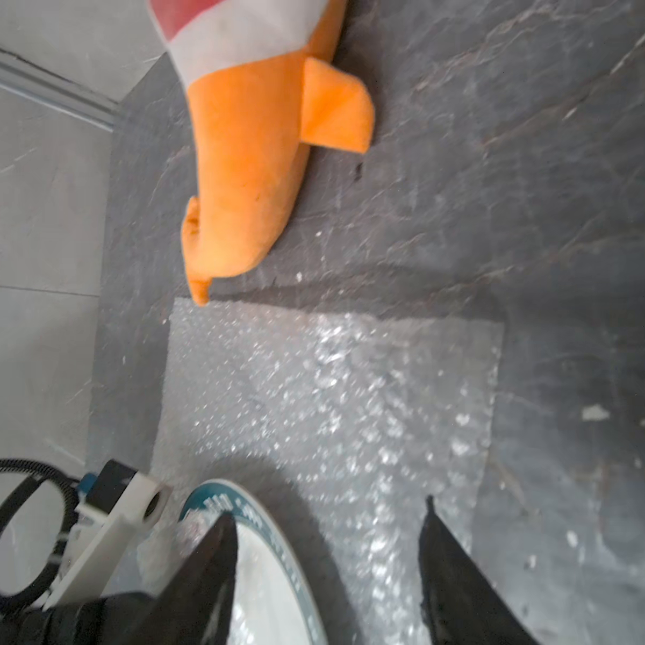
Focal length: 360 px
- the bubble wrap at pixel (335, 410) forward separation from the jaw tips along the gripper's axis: 90 millimetres
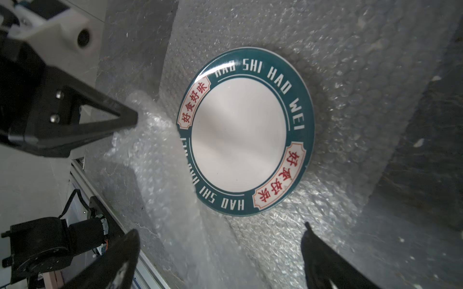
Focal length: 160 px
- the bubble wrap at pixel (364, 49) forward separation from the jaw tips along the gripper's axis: 102 millimetres
